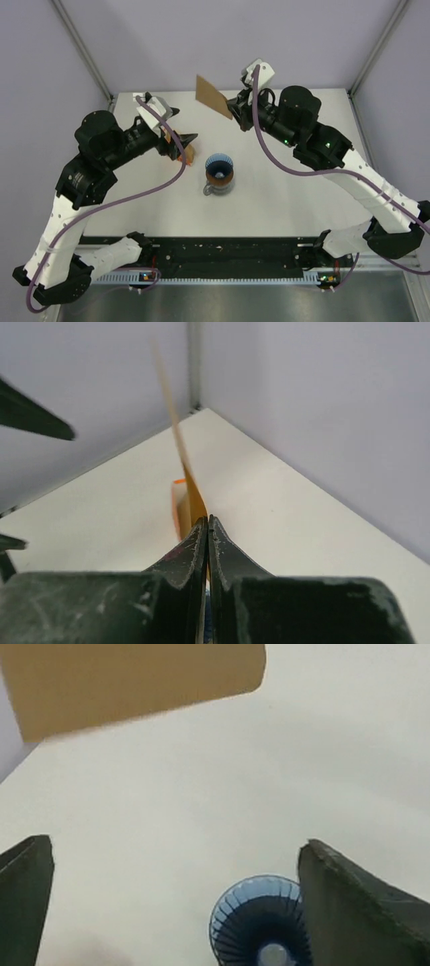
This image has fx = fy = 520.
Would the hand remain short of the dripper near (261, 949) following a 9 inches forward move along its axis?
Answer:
no
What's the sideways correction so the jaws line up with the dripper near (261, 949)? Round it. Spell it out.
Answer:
right three inches
